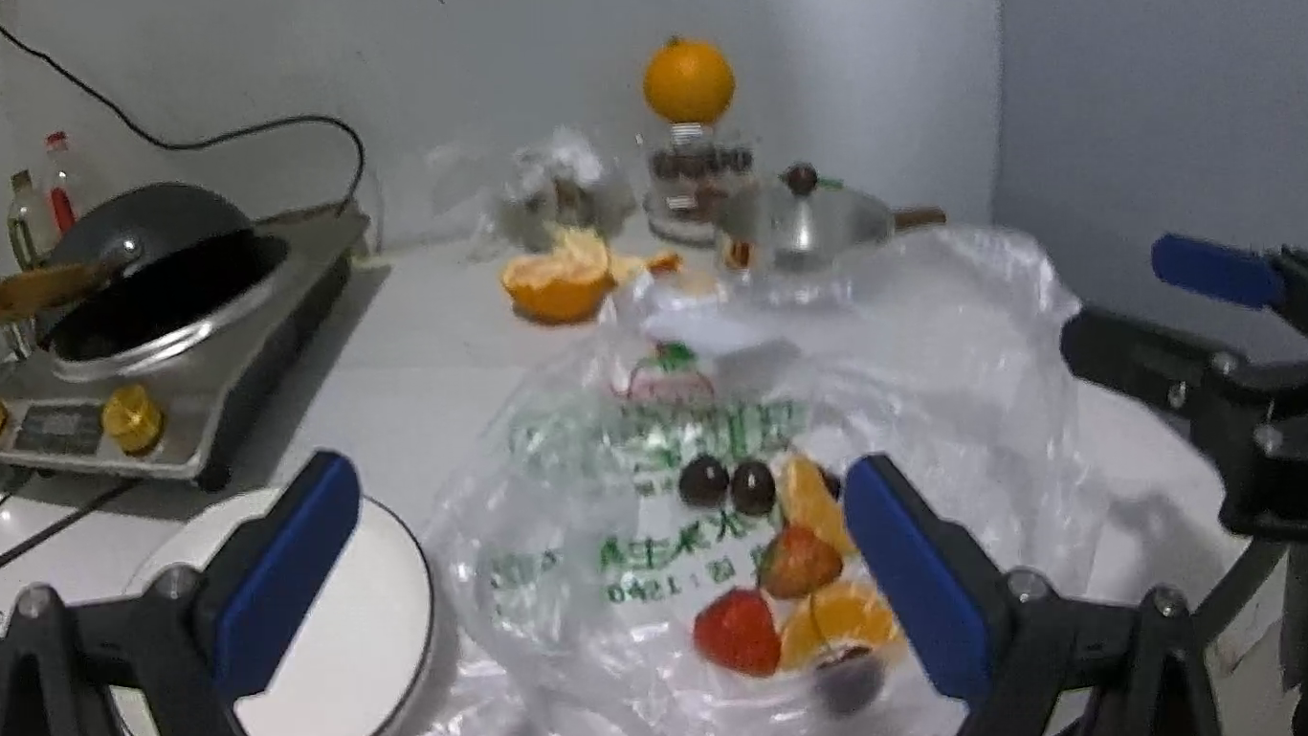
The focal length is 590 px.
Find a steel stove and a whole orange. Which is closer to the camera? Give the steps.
Steel stove: at (188, 378), depth ≈ 31.7 cm
Whole orange: at (688, 80), depth ≈ 54.5 cm
Depths: 31.7 < 54.5
Closer: steel stove
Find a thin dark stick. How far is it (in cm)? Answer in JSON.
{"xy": [120, 490], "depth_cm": 32.1}
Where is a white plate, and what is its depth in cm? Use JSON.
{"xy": [353, 663], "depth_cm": 20.9}
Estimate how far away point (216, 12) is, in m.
0.561
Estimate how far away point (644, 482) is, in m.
0.318
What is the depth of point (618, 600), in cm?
24.7
